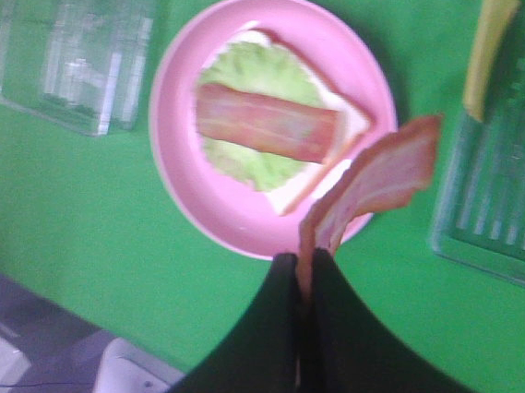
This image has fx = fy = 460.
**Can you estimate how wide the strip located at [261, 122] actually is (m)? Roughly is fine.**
~0.04 metres

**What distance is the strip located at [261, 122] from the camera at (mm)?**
~359 millimetres

